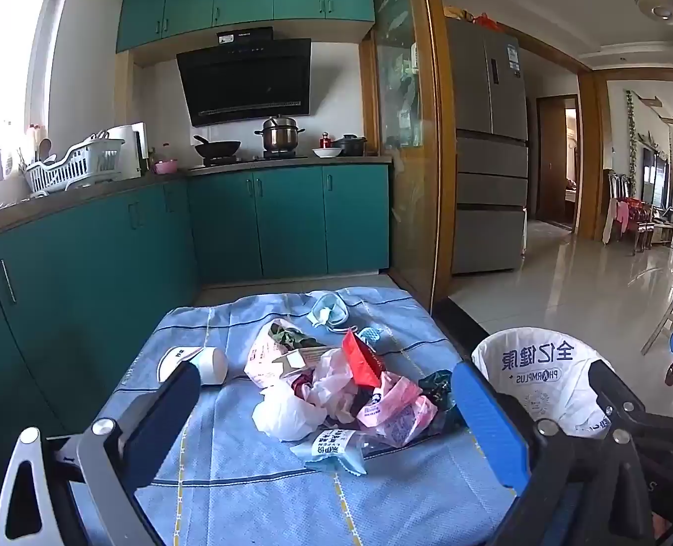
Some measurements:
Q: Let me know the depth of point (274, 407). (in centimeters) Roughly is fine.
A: 27
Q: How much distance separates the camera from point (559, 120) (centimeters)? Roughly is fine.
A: 353
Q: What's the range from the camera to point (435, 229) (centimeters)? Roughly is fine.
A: 140
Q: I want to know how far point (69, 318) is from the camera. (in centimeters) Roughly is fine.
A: 57
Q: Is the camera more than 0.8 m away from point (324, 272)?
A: Yes.
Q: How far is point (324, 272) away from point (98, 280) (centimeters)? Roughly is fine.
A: 145
